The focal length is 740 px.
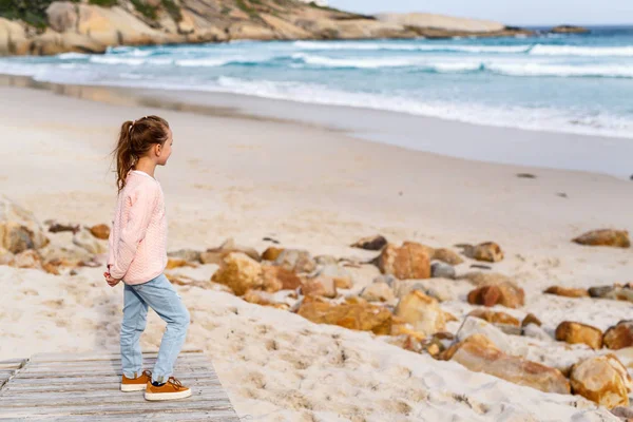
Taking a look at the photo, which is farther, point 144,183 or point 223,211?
point 223,211

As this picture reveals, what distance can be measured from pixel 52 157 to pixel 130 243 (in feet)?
31.3

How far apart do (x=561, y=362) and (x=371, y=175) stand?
22.1ft

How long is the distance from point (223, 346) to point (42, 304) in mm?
1499

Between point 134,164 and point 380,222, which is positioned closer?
point 134,164

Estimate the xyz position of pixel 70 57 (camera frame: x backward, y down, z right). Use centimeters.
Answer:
(-5406, -1120, -1798)

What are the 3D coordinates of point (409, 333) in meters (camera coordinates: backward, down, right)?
(-5.91, 0.98, 0.74)

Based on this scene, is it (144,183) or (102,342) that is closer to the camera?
(144,183)

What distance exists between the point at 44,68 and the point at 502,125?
27.9 metres

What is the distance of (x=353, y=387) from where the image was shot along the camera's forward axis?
443cm

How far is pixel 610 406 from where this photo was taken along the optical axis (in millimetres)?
4816

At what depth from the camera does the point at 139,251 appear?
136 inches

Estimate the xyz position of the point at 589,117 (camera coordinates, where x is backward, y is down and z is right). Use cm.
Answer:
(-1781, -224, 656)

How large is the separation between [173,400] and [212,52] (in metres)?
59.8

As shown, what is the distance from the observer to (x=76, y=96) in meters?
22.9

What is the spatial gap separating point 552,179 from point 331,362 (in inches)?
310

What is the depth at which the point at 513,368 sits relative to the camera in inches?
197

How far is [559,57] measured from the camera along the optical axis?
44906 millimetres

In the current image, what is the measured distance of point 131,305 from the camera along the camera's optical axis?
12.1ft

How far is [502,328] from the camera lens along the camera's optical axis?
6227mm

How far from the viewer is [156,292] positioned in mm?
3535

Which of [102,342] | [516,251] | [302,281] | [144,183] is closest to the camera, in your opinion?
[144,183]

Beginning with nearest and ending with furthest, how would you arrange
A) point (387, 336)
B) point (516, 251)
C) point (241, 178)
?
point (387, 336) → point (516, 251) → point (241, 178)
